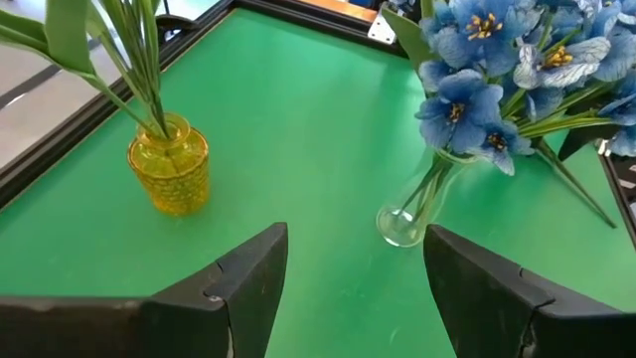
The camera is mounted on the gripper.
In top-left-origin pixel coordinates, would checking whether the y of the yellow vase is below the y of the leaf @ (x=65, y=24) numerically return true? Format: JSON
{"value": "no"}
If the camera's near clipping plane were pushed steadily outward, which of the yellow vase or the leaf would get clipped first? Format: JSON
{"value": "the leaf"}
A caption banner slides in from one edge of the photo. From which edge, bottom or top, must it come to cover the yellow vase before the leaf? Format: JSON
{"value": "bottom"}
